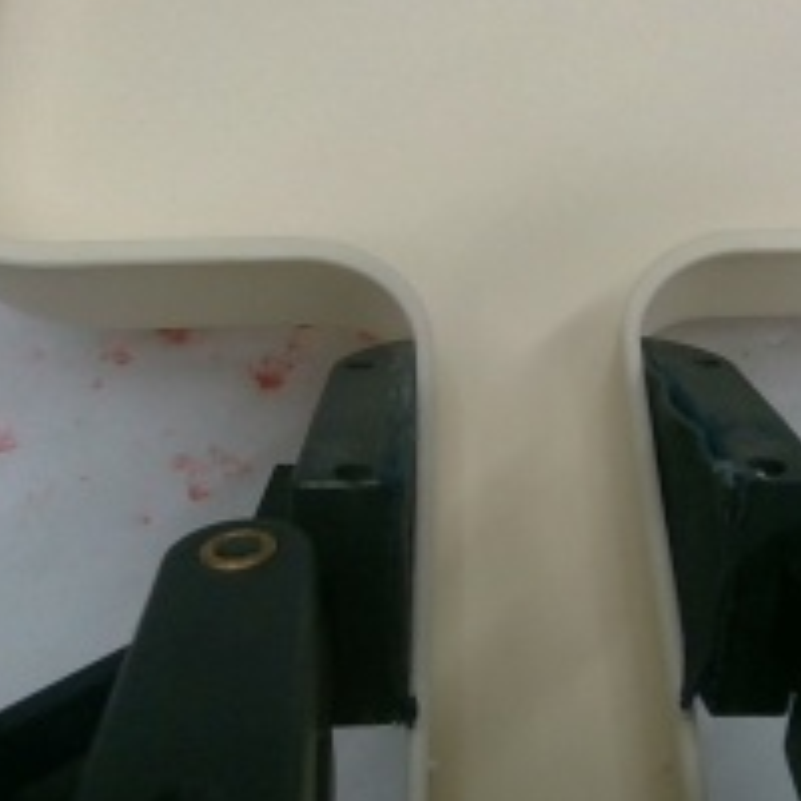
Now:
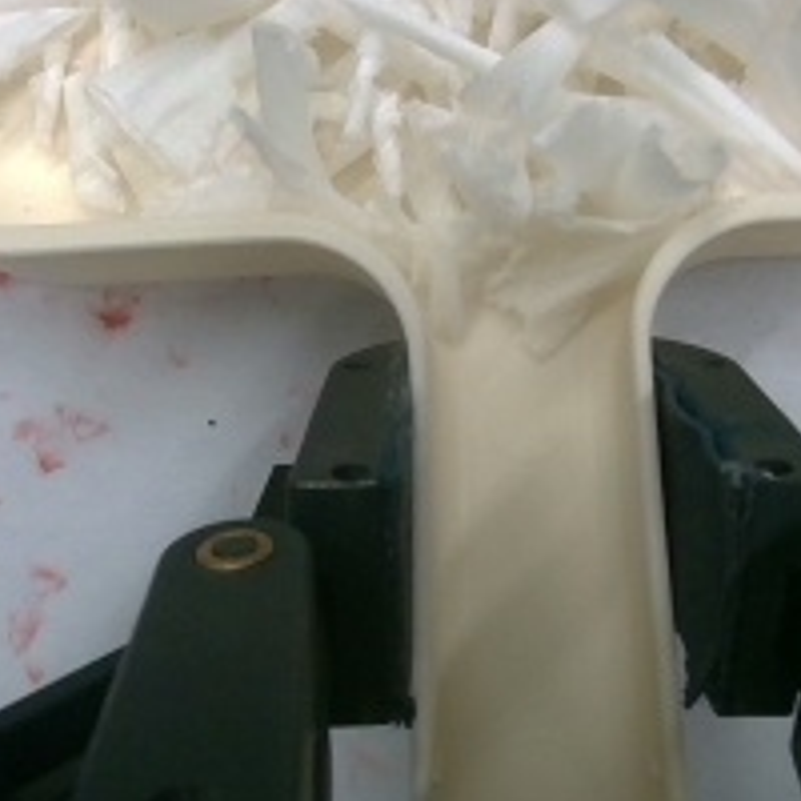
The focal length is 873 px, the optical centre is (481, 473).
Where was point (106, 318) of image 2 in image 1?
[262, 379]
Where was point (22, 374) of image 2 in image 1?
[185, 416]
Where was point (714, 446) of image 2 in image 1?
on the gripper
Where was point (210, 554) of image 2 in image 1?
on the gripper
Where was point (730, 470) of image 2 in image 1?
on the gripper
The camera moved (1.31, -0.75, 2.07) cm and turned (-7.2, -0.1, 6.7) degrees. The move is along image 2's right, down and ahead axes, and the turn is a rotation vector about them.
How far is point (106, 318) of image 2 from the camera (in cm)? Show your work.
Same point in image 1: (262, 379)
Lens distortion: small
Corrected for the turn = (262, 379) rotated by (7.2, 0.1, -6.7) degrees = (243, 293)
Shift in x = 243 - 106 = 137 px
Pixels from centre = 243 - 481 = -238 px
Depth = (focal length * move right - pixels from centre * move ahead) / shift = (873 * 1.31 - (-238) * 2.07) / 137 = (1143.63 - (-492.66)) / 137 = 1636.29 / 137 = 11.9 cm
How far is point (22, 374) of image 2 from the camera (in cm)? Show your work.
Same point in image 1: (185, 416)
Lens distortion: small
Corrected for the turn = (185, 416) rotated by (7.2, 0.1, -6.7) degrees = (171, 340)
Shift in x = 171 - 22 = 149 px
Pixels from centre = 171 - 481 = -310 px
Depth = (focal length * move right - pixels from centre * move ahead) / shift = (873 * 1.31 - (-310) * 2.07) / 149 = (1143.63 - (-641.7)) / 149 = 1785.33 / 149 = 12.0 cm
